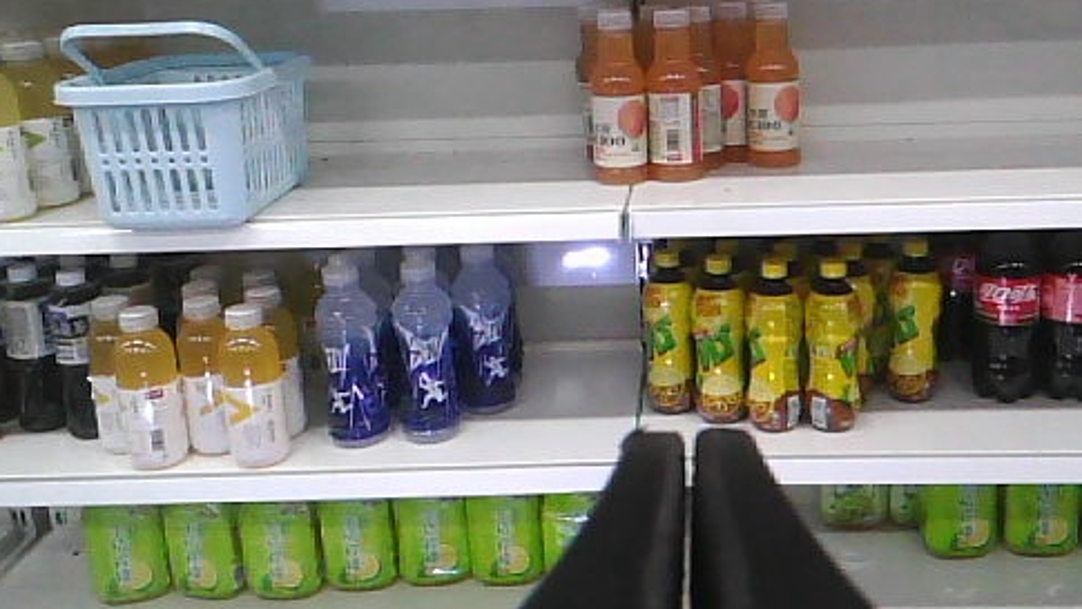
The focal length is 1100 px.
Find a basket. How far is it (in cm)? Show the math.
Position in the image: (184, 137)
Endpoints: (77, 128), (307, 122)
Size in the image = √((307 - 77)² + (128 - 122)²) = 230 px
Actual size ≈ 25.5 cm
Distance from the camera = focal length · actual size / size in the image = 1100 · 25.5 / 230 = 122.0 cm
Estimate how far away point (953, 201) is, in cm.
115.3
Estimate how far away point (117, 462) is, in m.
1.29
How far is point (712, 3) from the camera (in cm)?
136.4
